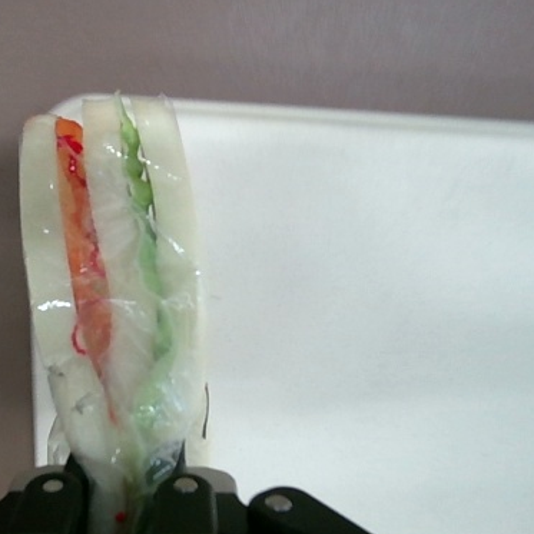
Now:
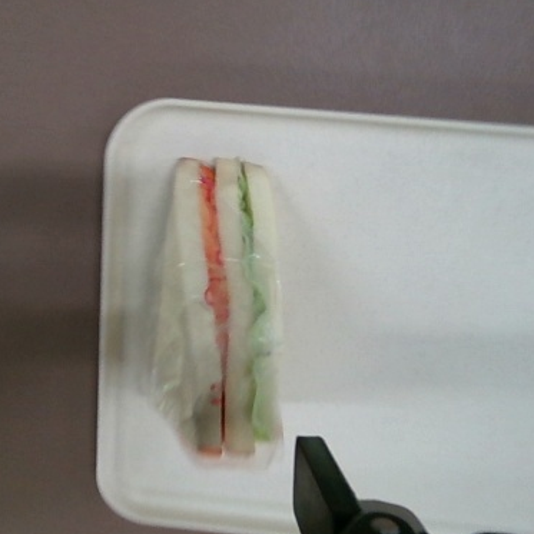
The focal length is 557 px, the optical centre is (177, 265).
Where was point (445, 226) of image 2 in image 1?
[402, 229]
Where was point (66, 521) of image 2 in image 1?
out of view
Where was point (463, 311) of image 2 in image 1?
[422, 318]
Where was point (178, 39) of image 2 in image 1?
[106, 28]
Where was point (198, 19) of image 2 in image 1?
[127, 5]
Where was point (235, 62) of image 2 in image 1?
[170, 53]
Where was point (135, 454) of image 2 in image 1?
hidden
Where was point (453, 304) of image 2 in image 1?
[412, 311]
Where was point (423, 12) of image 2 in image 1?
out of view
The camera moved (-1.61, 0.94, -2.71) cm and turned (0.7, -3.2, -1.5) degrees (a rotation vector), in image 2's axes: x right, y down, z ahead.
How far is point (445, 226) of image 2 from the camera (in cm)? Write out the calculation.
Match in image 1: (402, 229)
Lens distortion: small
Corrected for the turn = (402, 229) rotated by (-0.7, 3.2, 1.5) degrees = (440, 241)
Parallax in y = 241 - 226 = 15 px
Pixels from centre = 241 - 265 = -24 px
Depth = (focal length * move down - pixels from centre * move ahead) / parallax = (557 * 0.94 - (-24) * (-2.71)) / 15 = (523.58 - 65.04) / 15 = 458.54 / 15 = 30.6 cm
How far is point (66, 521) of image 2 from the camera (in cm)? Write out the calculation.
Match in image 1: out of view, so can't triangulate
Depth by eye ≈ 38.0 cm
